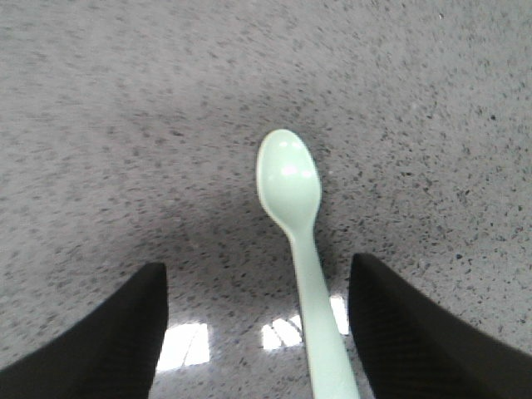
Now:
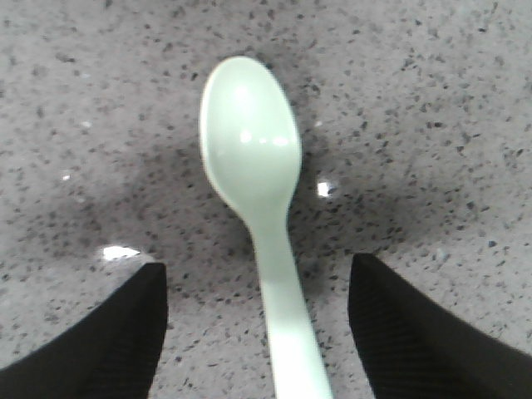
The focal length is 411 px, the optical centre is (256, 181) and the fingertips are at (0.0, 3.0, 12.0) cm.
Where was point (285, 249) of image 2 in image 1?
[312, 250]
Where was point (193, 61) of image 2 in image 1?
[252, 135]
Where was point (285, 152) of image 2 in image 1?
[310, 185]
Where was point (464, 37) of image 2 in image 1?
[418, 121]
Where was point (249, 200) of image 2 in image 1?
[288, 216]
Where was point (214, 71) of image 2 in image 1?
[265, 138]
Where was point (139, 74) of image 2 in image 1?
[219, 142]
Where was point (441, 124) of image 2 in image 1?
[411, 173]
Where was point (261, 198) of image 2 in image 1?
[295, 214]
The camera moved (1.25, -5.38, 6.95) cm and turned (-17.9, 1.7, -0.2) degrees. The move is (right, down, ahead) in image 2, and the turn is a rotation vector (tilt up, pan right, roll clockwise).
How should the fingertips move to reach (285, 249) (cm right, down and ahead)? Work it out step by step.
Same point in image 1: (312, 250)
Lens distortion: small
Corrected for the turn = (312, 250) rotated by (17.9, -1.7, 0.2) degrees = (299, 121)
Parallax in y = 121 - 249 = -128 px
Pixels from centre = 121 - 181 = -60 px
Depth = (focal length * move down - pixels from centre * move ahead) / parallax = (411 * (-5.38) - (-60) * 6.95) / (-128) = (-2211.18 - (-417)) / (-128) = -1794.18 / (-128) = 14.0 cm
Right of the camera = (x - centre x) * depth / focal length = (285 - 256) * 14.0 / 411 = 1.0 cm
Down from the camera = (y - centre y) * depth / focal length = (249 - 181) * 14.0 / 411 = 2.3 cm
Offset = (right, down, depth) - fingertips = (1.0, 2.3, 14.0) - (0.0, 3.0, 12.0) = (1.0, -0.7, 2.0) cm
Between the fingers? no
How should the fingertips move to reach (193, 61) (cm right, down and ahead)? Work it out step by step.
Same point in image 1: (252, 135)
Lens distortion: small
Corrected for the turn = (252, 135) rotated by (17.9, -1.7, 0.2) degrees = (239, -5)
Parallax in y = -5 - 61 = -66 px
Pixels from centre = -5 - 181 = -186 px
Depth = (focal length * move down - pixels from centre * move ahead) / parallax = (411 * (-5.38) - (-186) * 6.95) / (-66) = (-2211.18 - (-1292.7)) / (-66) = -918.48 / (-66) = 13.9 cm
Right of the camera = (x - centre x) * depth / focal length = (193 - 256) * 13.9 / 411 = -2.1 cm
Down from the camera = (y - centre y) * depth / focal length = (61 - 181) * 13.9 / 411 = -4.1 cm
Offset = (right, down, depth) - fingertips = (-2.1, -4.1, 13.9) - (0.0, 3.0, 12.0) = (-2.1, -7.1, 1.9) cm
Between the fingers? no
